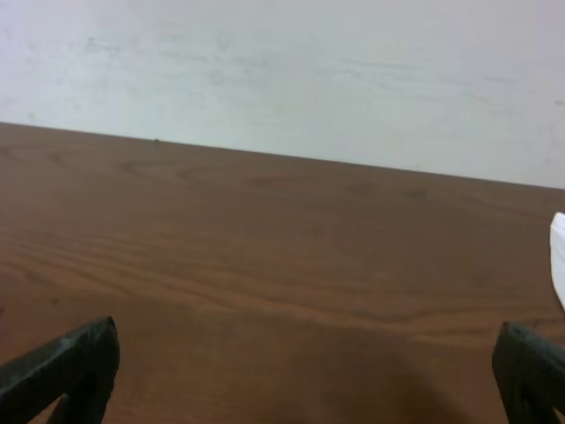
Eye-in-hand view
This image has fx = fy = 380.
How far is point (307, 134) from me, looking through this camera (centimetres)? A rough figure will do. about 59 cm
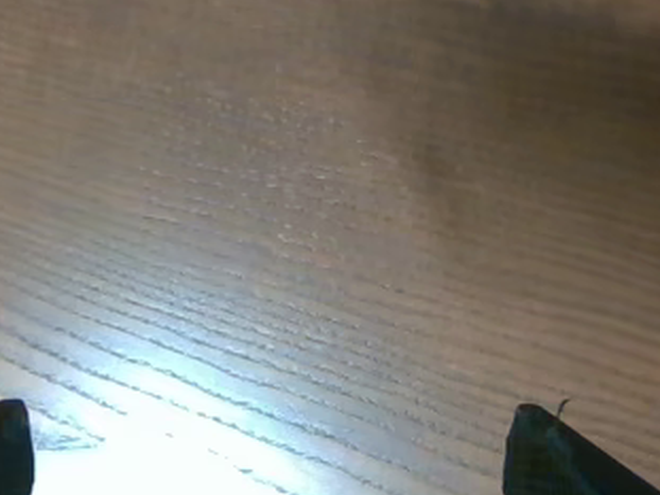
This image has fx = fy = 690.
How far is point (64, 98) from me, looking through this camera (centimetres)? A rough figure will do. about 24 cm
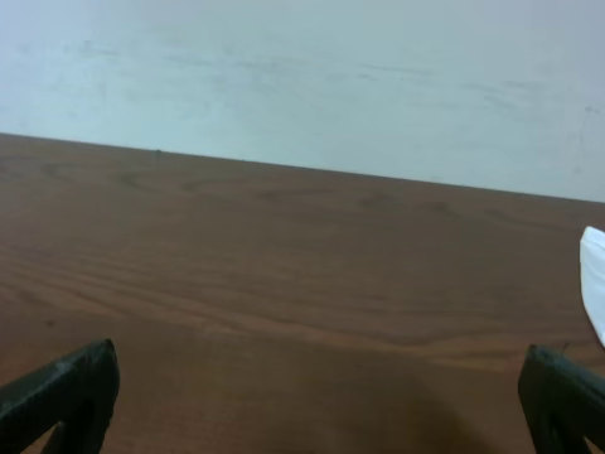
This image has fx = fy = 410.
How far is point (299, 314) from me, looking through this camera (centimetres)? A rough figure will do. about 35 cm
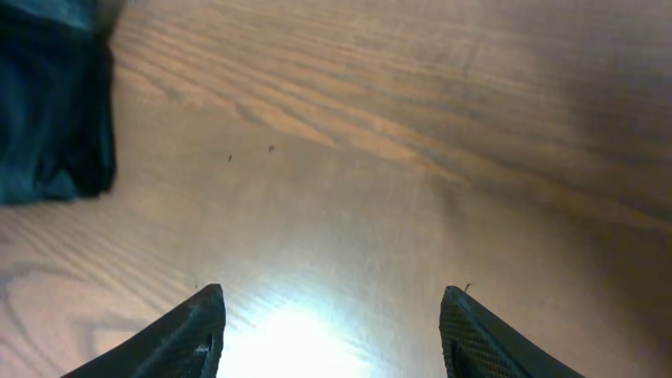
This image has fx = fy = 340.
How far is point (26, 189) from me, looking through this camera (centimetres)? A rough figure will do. about 31 cm
